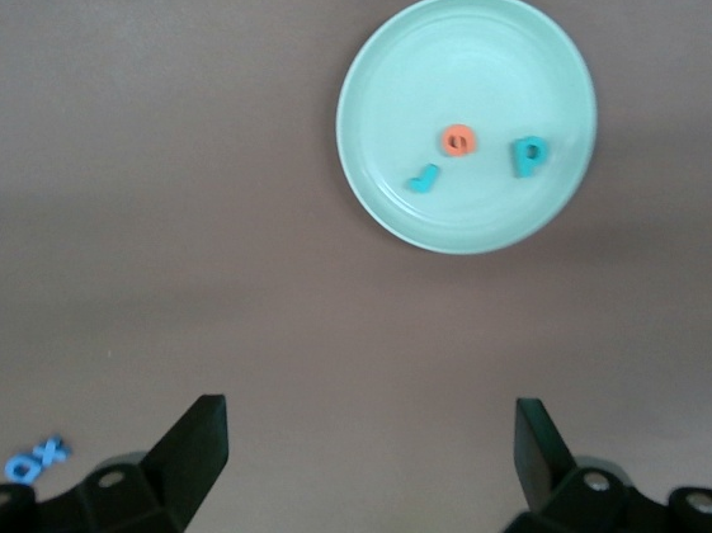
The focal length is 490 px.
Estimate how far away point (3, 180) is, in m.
0.396
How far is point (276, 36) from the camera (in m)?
0.371
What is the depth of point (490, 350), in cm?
46.1
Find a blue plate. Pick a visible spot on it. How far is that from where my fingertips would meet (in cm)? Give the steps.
Where the fingertips would meet: pixel (375, 409), depth ≈ 16.4 cm
Blue plate: pixel (476, 60), depth ≈ 37.9 cm
Ahead = object depth - fingertip depth = 37.9 - 16.4 = 21.5 cm
Right of the fingertips ≈ 6.4 cm
Down from the fingertips ≈ -19.1 cm
Total distance = sqrt(ahead^2 + right^2 + down^2) = sqrt(21.5^2 + 6.4^2 + (-19.1)^2) = 29.5 cm
